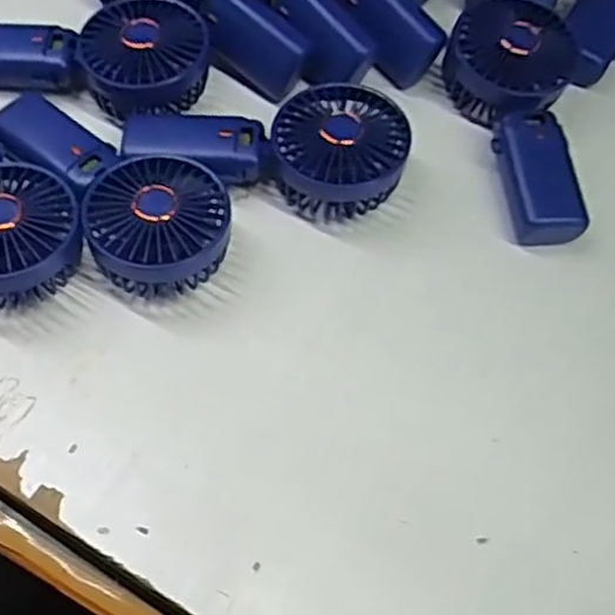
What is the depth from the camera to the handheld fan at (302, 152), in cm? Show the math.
Edges: (124, 156), (401, 108)
Actual span across the view ≈ 18.2 cm
Span in the image = √((401 − 124)² + (156 − 108)²) = 281 px
Focal length ≈ 730 px
Depth = focal length × actual span ÷ span in the image = 730 × 18.2 ÷ 281 = 47.3 cm
